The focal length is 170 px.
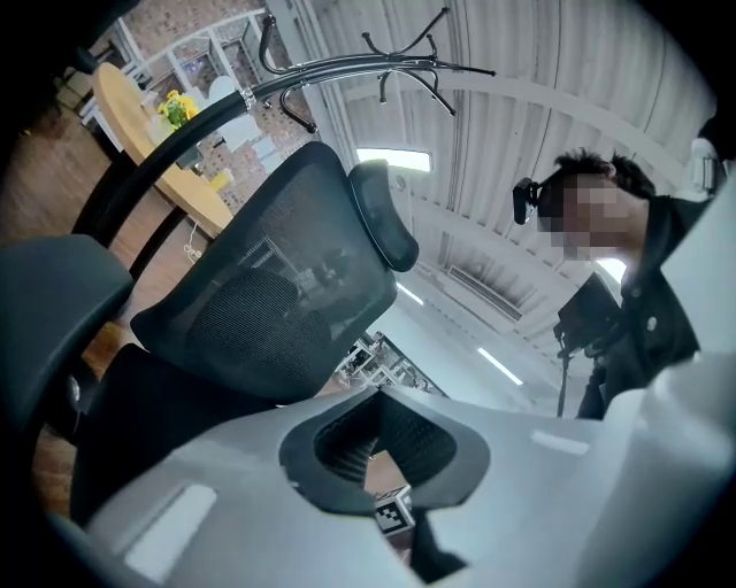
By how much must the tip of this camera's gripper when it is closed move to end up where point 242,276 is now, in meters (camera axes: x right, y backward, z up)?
(-0.226, -0.139, 0.088)

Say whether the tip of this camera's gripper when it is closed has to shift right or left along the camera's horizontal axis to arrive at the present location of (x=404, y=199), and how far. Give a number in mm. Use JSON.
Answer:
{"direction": "right", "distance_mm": 451}

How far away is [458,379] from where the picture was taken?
3.39 meters

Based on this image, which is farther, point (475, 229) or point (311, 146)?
point (475, 229)

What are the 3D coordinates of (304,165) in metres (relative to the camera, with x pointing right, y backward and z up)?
(-0.127, -0.263, 0.242)

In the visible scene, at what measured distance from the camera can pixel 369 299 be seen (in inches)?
19.43

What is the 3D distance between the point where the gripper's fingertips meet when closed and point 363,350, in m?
3.15

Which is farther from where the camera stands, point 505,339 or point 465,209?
point 505,339

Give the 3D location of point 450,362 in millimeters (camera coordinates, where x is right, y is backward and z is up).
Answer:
(1737, -3585, -1483)

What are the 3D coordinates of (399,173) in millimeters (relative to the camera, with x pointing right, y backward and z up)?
(325, -1849, 1506)

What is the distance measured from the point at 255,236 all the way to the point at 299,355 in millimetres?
272

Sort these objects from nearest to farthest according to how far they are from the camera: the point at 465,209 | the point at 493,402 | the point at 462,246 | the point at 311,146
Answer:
the point at 311,146 → the point at 465,209 → the point at 462,246 → the point at 493,402

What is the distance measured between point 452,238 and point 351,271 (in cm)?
244.6

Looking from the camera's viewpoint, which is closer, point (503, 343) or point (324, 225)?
point (324, 225)

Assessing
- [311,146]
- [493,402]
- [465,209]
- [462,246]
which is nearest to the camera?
[311,146]

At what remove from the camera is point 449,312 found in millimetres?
3378

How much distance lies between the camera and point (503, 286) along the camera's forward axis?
2223 mm

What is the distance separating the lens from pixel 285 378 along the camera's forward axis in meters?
0.37

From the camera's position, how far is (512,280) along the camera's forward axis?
79.97 inches

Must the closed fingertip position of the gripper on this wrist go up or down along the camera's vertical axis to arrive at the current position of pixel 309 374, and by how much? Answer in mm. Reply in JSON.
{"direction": "down", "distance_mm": 148}

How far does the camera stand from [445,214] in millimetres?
2125

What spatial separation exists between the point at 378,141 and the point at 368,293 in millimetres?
2555

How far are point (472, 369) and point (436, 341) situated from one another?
1.03m

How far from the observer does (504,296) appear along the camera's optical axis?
2319 millimetres

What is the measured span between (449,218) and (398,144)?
1.18 meters

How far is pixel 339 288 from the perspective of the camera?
16.32 inches

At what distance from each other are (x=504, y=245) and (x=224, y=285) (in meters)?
2.43
